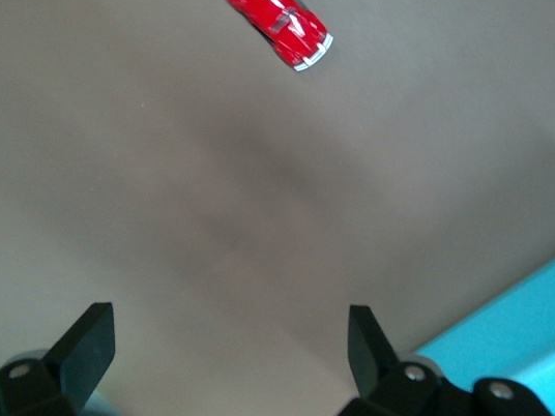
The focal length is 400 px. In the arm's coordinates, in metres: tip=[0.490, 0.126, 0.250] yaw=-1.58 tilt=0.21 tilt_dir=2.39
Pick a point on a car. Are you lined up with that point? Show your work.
Car: at (274, 9)
Spot straight below the gripper: (283, 163)
Offset right in the image: about -0.005 m
Offset up in the image: about 0.141 m
Image right, in the arm's axes = (cos(yaw), sin(yaw)) = (cos(-1.58), sin(-1.58)) = (-0.009, -1.000)
Image up, in the arm's axes = (-sin(yaw), cos(yaw)) = (1.000, -0.009)
Move = offset right * image right + offset up * image up = -0.005 * (-0.009, -1.000) + 0.141 * (1.000, -0.009) = (0.141, 0.004) m
Target = tip + move = (0.490, 0.126) + (0.141, 0.004) = (0.631, 0.130) m
Length of the move = sqrt(0.141^2 + 0.004^2) = 0.141 m
Lined up (within 0.02 m)? 0.141 >= 0.02, so no
